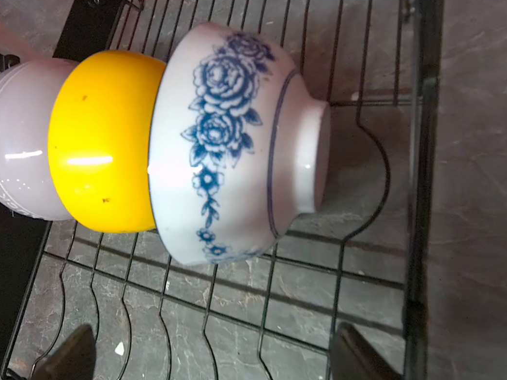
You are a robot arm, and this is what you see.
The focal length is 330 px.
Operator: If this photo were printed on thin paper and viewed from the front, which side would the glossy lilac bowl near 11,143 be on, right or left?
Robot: left
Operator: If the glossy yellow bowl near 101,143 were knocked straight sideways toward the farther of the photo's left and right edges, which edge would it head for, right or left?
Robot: right
